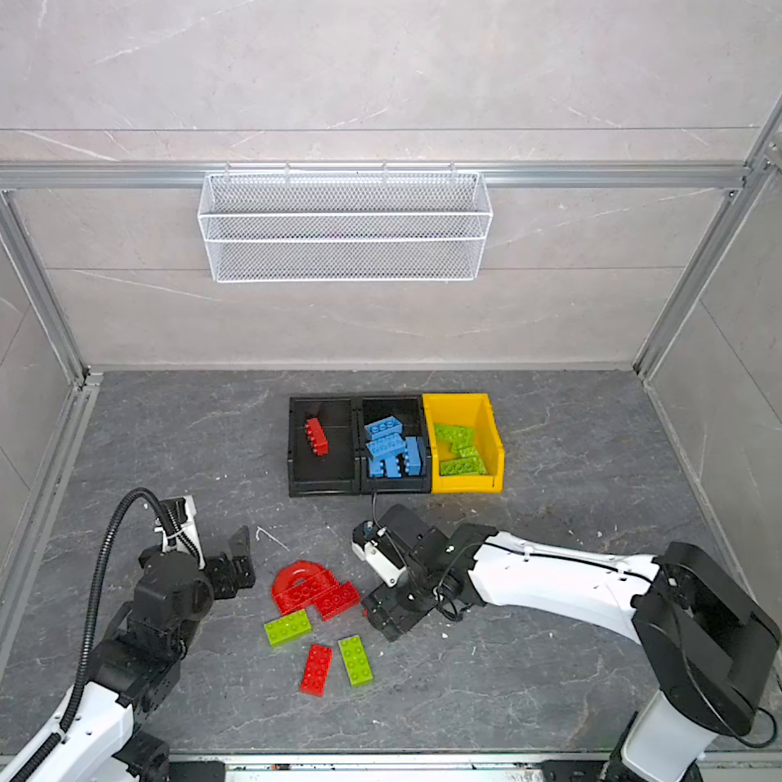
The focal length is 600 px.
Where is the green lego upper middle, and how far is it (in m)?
(465, 462), 1.055 m
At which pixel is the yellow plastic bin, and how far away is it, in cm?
(466, 441), 110.6 cm
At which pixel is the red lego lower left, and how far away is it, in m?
(317, 668), 0.837 m
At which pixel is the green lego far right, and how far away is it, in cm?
(456, 438), 109.4 cm
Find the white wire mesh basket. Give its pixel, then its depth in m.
(244, 237), 0.956 m
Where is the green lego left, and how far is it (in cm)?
(290, 627), 87.4 cm
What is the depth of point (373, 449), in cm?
103.6
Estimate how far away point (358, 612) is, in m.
0.904
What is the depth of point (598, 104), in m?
0.875
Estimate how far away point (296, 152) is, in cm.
92.2
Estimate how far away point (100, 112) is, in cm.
87.6
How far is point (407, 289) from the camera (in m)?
1.129
